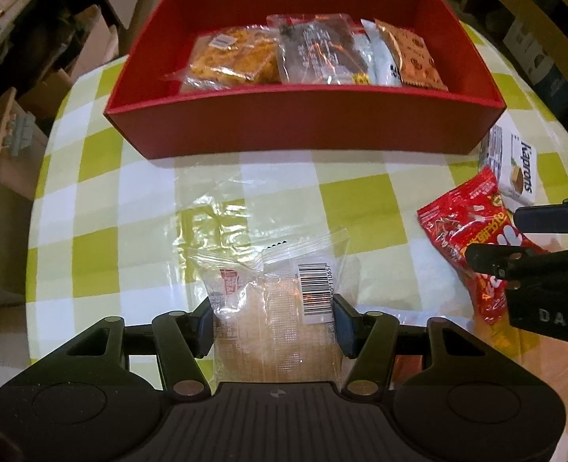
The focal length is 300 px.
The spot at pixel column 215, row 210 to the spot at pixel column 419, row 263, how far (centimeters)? Approx. 15 centimeters.
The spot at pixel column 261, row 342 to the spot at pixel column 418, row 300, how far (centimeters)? Approx. 12 centimeters.
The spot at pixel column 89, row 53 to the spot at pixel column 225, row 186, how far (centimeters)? Approx. 51 centimeters.
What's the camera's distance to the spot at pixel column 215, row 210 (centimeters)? Approx. 21 centimeters.
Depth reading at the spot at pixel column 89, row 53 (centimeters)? Approx. 42 centimeters.
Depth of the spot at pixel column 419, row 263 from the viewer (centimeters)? Approx. 19 centimeters.
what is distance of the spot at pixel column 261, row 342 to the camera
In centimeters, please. Approx. 13 centimeters.
